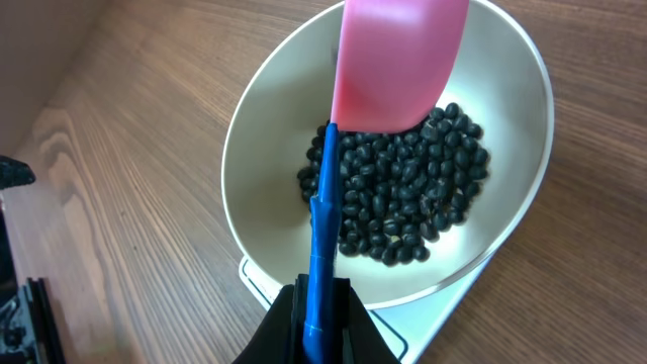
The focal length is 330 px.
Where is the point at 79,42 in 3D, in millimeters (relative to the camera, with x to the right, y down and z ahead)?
(-508, -292, 685)

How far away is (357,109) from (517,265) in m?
0.15

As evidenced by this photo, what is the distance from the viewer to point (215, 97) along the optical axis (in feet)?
1.30

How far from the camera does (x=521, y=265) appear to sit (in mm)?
196

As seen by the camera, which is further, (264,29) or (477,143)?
(264,29)

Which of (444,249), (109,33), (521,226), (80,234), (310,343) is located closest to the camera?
(310,343)

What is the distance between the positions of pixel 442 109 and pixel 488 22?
0.06 m

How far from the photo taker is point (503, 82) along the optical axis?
6.21 inches

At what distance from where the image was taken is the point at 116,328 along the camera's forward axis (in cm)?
36.8

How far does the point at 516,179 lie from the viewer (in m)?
0.15

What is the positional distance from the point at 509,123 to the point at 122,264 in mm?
427

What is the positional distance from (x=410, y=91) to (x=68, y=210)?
1.905 feet

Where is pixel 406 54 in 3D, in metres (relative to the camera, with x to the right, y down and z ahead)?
(0.028, -0.041, 0.107)

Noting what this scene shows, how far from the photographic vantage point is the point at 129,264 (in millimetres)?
388

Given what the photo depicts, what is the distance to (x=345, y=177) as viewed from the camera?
0.683 feet

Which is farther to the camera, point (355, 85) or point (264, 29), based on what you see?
point (264, 29)

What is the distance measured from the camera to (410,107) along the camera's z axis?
0.386 feet

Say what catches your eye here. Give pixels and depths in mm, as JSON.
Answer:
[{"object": "beans", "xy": [405, 197], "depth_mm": 189}]
